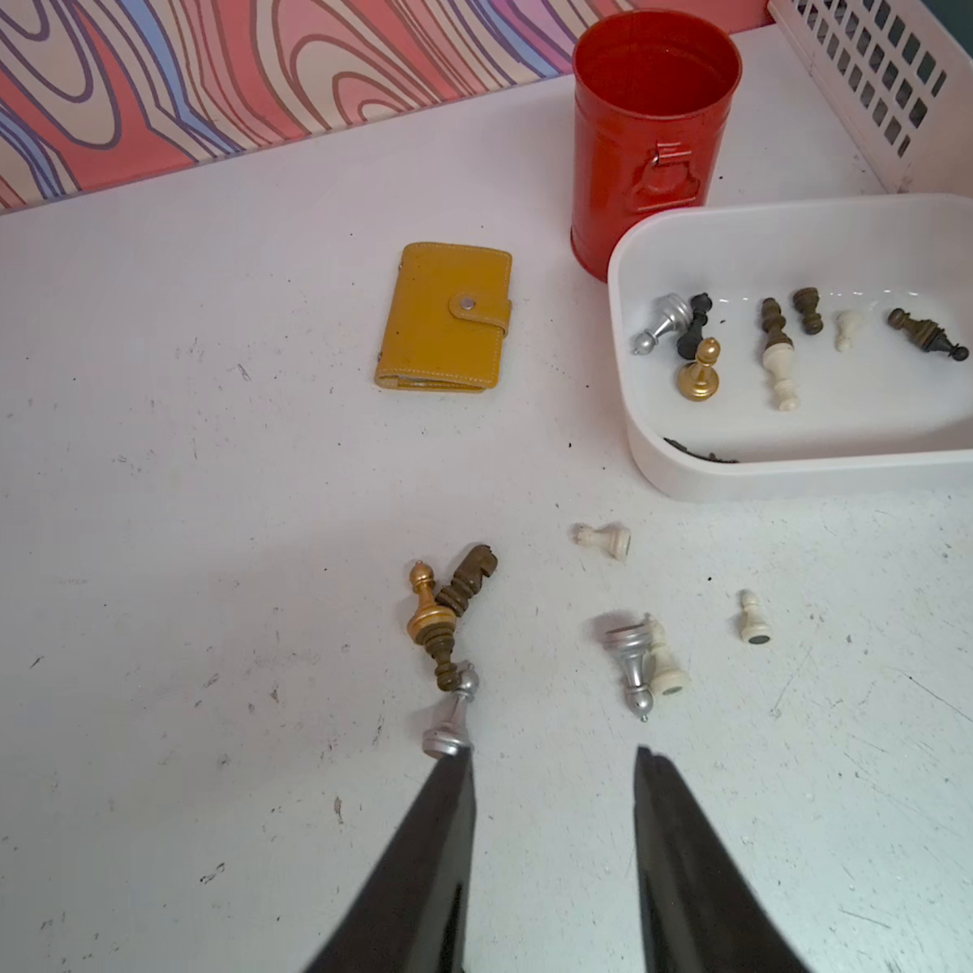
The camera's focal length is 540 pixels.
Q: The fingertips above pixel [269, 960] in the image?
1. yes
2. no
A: 1
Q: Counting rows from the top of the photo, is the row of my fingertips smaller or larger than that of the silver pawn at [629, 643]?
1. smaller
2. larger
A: 2
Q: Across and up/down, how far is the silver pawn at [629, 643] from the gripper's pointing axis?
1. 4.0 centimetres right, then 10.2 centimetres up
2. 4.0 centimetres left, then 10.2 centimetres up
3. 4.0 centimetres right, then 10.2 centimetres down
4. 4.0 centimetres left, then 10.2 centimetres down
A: 3
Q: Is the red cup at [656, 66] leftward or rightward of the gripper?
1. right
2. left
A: 1
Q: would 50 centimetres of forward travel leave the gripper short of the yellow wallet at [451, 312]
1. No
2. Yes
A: 1
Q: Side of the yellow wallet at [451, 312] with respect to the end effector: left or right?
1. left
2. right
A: 1
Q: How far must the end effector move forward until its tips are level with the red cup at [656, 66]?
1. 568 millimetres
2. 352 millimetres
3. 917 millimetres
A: 2
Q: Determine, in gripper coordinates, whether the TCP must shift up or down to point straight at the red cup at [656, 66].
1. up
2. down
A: 1
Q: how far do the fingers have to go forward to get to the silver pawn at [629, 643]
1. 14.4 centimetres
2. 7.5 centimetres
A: 1
